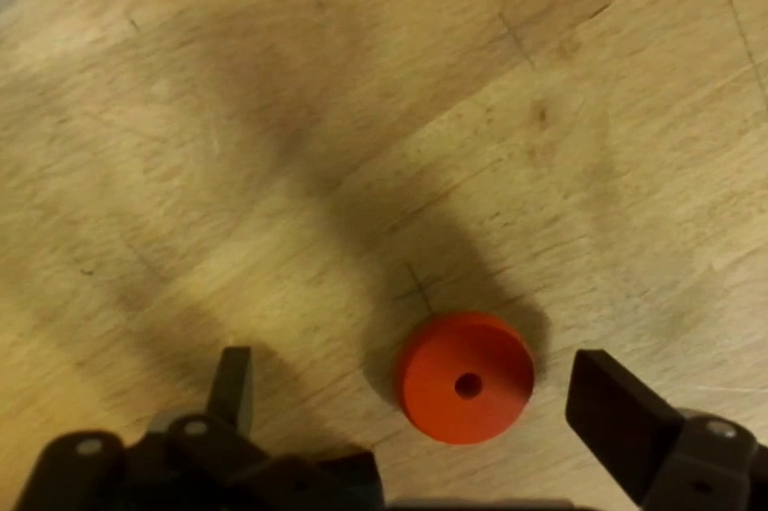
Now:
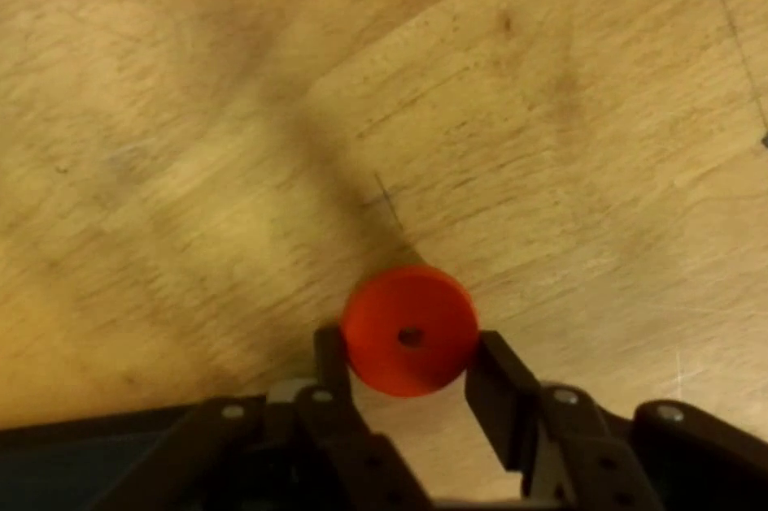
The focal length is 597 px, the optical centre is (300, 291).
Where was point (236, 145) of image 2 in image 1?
[266, 241]
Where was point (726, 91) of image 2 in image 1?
[765, 174]
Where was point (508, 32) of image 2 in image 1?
[543, 123]
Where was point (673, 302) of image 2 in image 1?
[714, 382]
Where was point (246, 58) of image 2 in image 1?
[276, 157]
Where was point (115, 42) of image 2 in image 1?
[142, 145]
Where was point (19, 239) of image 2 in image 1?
[44, 341]
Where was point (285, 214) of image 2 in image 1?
[316, 308]
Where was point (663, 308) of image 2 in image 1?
[704, 388]
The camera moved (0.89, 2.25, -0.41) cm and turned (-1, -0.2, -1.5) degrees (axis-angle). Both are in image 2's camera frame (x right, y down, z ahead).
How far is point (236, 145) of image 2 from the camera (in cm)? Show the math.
Match in image 1: (266, 241)
Lens distortion: small
Corrected for the turn = (266, 241) rotated by (1, 0.2, 1.5) degrees = (269, 230)
Parallax in y = 230 - 145 = 85 px
Pixels from centre = 230 - 291 = -61 px
Depth = (focal length × move down - pixels from centre × move ahead) / parallax = (597 × 2.25 - (-61) × (-0.41)) / 85 = (1343.25 - 25.01) / 85 = 1318.24 / 85 = 15.5 cm
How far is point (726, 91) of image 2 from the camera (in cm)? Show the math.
Match in image 1: (765, 174)
Lens distortion: small
Corrected for the turn = (765, 174) rotated by (1, 0.2, 1.5) degrees = (773, 175)
Parallax in y = 175 - 91 = 84 px
Pixels from centre = 175 - 291 = -116 px
Depth = (focal length × move down - pixels from centre × move ahead) / parallax = (597 × 2.25 - (-116) × (-0.41)) / 84 = (1343.25 - 47.56) / 84 = 1295.69 / 84 = 15.4 cm
